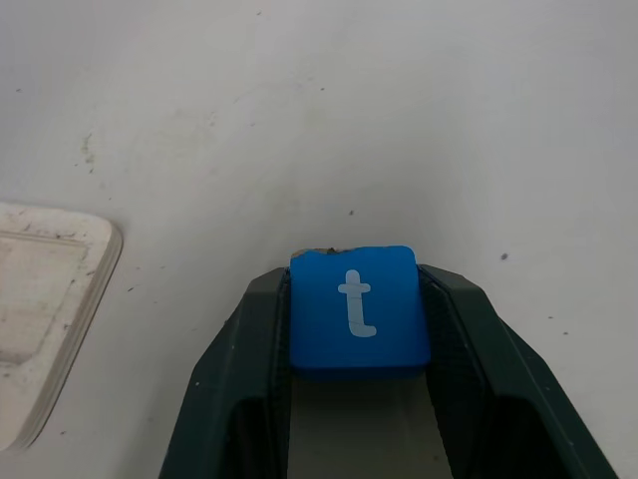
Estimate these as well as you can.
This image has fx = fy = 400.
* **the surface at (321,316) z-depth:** 0.086 metres
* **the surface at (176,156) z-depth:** 0.127 metres
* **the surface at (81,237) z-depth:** 0.109 metres
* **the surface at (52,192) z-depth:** 0.118 metres
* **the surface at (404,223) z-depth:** 0.112 metres
